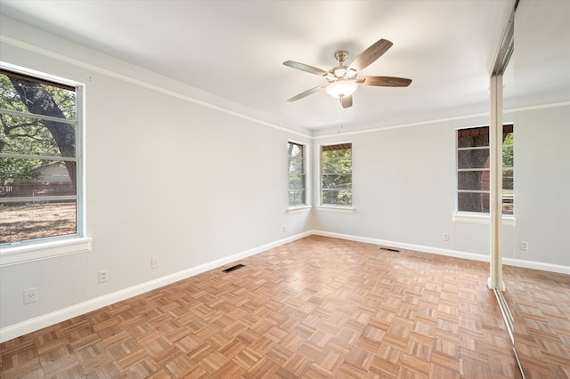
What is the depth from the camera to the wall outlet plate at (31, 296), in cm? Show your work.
Edges: (30, 287), (30, 303)
Physical size across the line of sight ≈ 13.5 cm
Size in the image = 303 - 287 = 16 px
Focal length ≈ 230 px
Distance = focal length * physical size / size in the image = 230 * 13.5 / 16 = 194.1 cm
